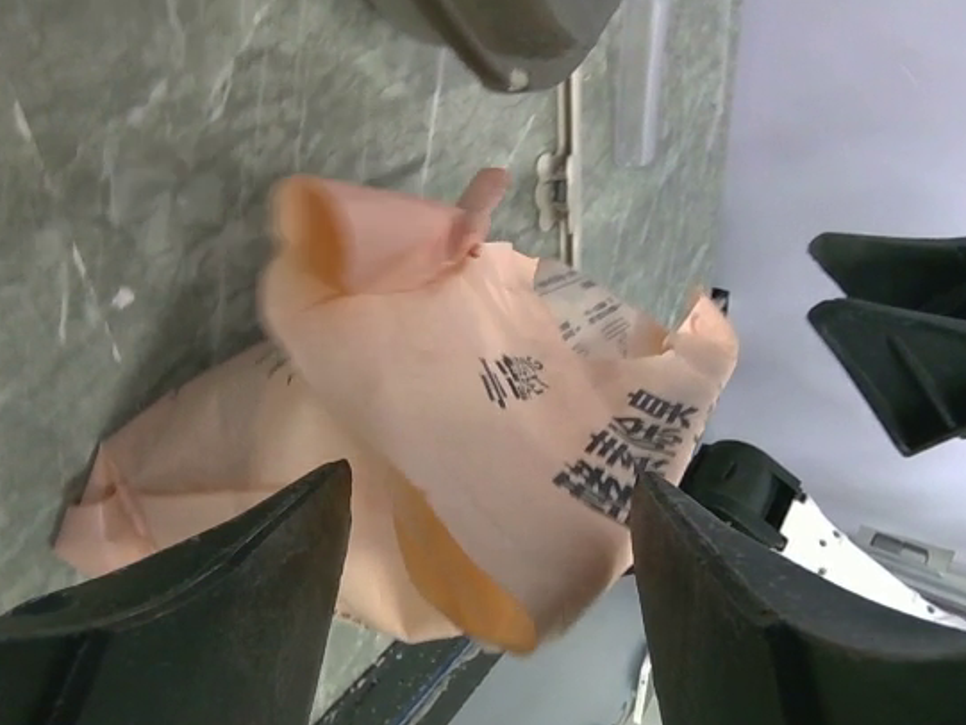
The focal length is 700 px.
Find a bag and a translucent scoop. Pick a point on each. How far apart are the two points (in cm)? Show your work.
Bag: pixel (493, 397), depth ≈ 17.2 cm
Translucent scoop: pixel (640, 61), depth ≈ 42.7 cm
Difference across the image ≈ 22.2 cm
Depth difference = 42.7 - 17.2 = 25.5 cm
Total distance = √(difference across the image² + depth difference²) = √(22.2² + 25.5²) = 33.8 cm
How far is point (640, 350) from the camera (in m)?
0.305
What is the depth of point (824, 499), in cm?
85.5
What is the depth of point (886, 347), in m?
0.308
